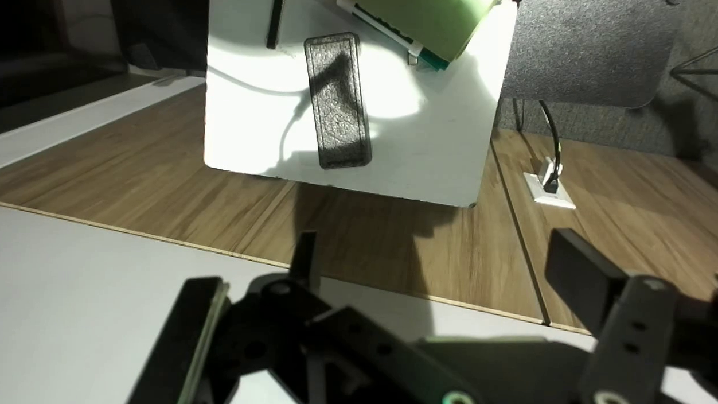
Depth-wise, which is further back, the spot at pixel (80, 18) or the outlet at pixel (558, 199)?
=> the spot at pixel (80, 18)
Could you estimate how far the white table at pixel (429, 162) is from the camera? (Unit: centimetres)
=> 43.0 centimetres
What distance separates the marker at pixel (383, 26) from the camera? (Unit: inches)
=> 15.1 inches
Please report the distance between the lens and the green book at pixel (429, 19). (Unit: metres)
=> 0.363 metres
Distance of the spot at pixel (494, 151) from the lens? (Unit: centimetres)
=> 111.4 centimetres
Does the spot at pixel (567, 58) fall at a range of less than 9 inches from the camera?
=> no
